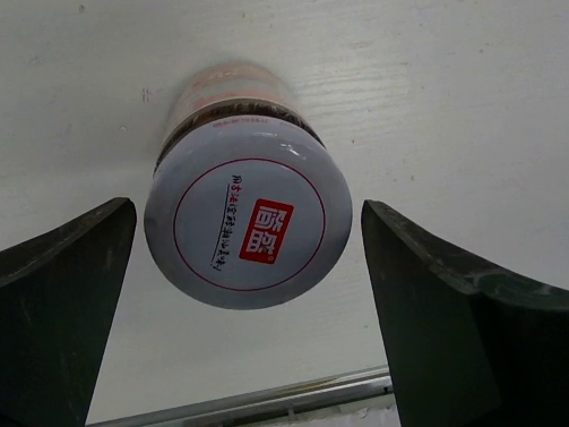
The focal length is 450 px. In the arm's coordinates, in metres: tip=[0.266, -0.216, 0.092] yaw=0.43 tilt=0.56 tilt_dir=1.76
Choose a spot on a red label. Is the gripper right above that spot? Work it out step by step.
Red label: pixel (267, 231)
Spot straight below the gripper: (245, 209)
Offset right in the image ~ 0.003 m
Offset up in the image ~ 0.003 m
Image right, in the arm's axes = (cos(yaw), sin(yaw)) = (cos(0.43), sin(0.43)) = (0.909, 0.417)
Image up, in the arm's axes = (-sin(yaw), cos(yaw)) = (-0.417, 0.909)
Move = offset right * image right + offset up * image up = 0.003 * (0.909, 0.417) + 0.003 * (-0.417, 0.909) = (0.001, 0.004) m
New position = tip + move = (0.266, -0.216) + (0.001, 0.004) = (0.267, -0.212) m
Length of the move = sqrt(0.001**2 + 0.004**2) = 0.004 m
Lined up (within 0.02 m)? 0.004 < 0.02, so yes
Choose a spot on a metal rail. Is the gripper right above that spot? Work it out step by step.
Metal rail: pixel (248, 404)
Spot straight below the gripper: (245, 209)
Offset right in the image ~ 0.009 m
Offset up in the image ~ -0.185 m
Image right, in the arm's axes = (cos(yaw), sin(yaw)) = (cos(0.43), sin(0.43)) = (0.909, 0.417)
Image up, in the arm's axes = (-sin(yaw), cos(yaw)) = (-0.417, 0.909)
Move = offset right * image right + offset up * image up = 0.009 * (0.909, 0.417) + (-0.185) * (-0.417, 0.909) = (0.085, -0.164) m
New position = tip + move = (0.266, -0.216) + (0.085, -0.164) = (0.351, -0.380) m
Length of the move = sqrt(0.085**2 + (-0.164)**2) = 0.185 m
Lined up (within 0.02 m)? 0.185 >= 0.02, so no
